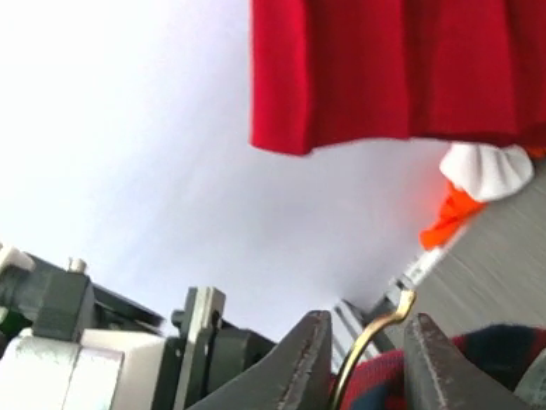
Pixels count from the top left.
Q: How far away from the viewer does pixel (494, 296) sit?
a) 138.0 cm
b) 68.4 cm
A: b)
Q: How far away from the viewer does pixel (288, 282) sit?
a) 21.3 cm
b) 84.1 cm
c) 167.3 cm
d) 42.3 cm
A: b)
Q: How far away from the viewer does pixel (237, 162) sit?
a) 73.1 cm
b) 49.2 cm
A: a)
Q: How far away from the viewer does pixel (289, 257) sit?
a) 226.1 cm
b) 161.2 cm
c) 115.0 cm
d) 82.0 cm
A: d)
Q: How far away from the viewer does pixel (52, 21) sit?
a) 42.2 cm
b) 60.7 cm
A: b)
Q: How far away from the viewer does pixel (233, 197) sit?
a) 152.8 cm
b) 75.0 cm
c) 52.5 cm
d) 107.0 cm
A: b)
